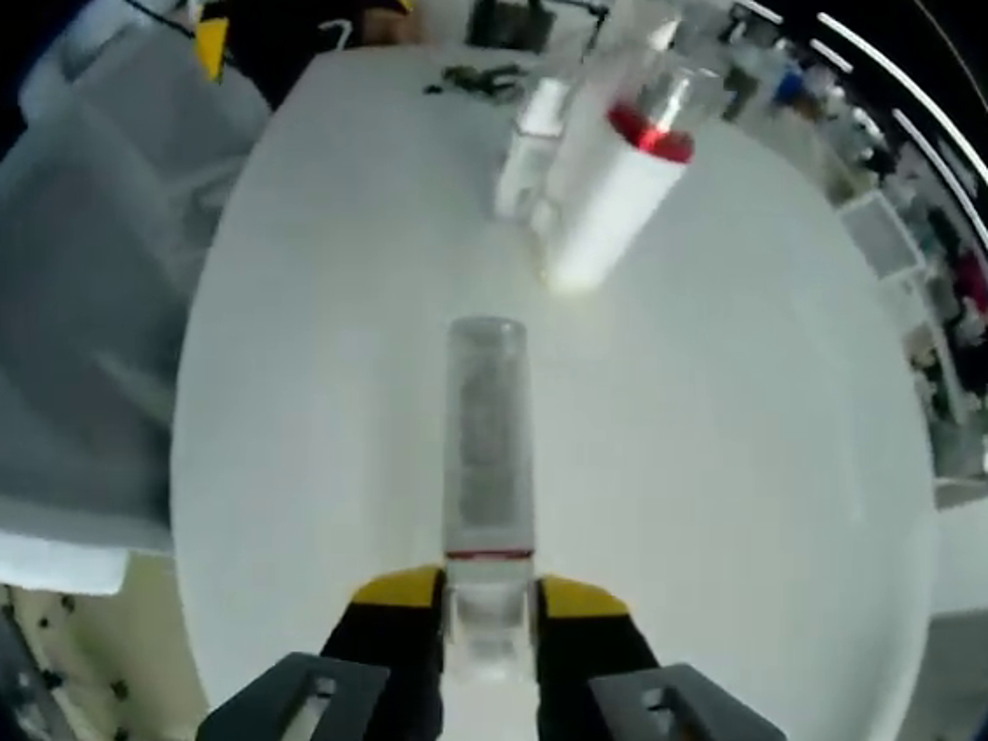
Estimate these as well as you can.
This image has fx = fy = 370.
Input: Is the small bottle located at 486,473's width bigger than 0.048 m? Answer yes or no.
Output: no
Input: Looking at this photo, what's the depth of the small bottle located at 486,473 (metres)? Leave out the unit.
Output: 0.108
